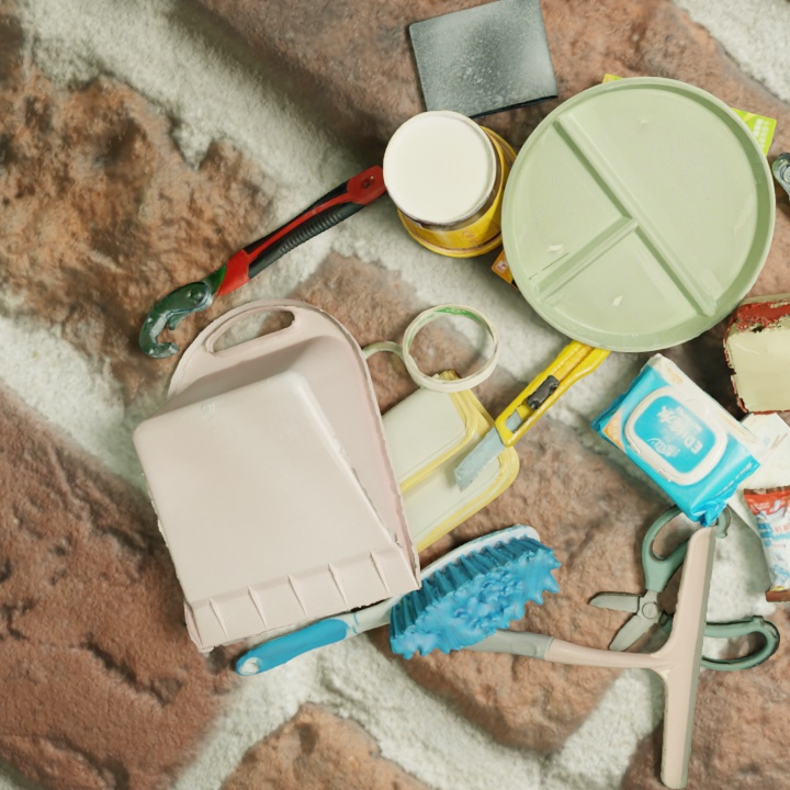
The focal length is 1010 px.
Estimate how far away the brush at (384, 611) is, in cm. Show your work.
Edges: (236, 662), (554, 578)
True size parallel to the image plane ≈ 29.1 cm
Apparent size = √((554 − 236)² + (662 − 578)²) = 329 px
Distance from the camera = focal length × true size / apparent size = 1010 × 29.1 / 329 = 89.3 cm
